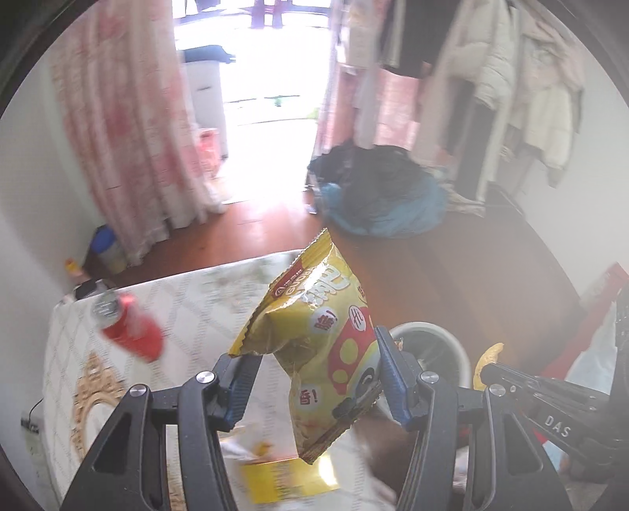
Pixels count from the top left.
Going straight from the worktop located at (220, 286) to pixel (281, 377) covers 7 inches.
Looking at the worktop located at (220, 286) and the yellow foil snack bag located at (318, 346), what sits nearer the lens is the yellow foil snack bag.
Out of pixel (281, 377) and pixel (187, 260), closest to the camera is pixel (281, 377).
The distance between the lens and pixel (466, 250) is 42 inches.
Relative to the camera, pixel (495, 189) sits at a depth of 53 inches.
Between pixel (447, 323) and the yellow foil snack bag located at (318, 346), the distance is 36 inches.
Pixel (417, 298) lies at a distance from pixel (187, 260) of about 38 inches.
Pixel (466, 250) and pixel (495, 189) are 31 inches apart.
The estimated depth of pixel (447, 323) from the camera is 32 inches.
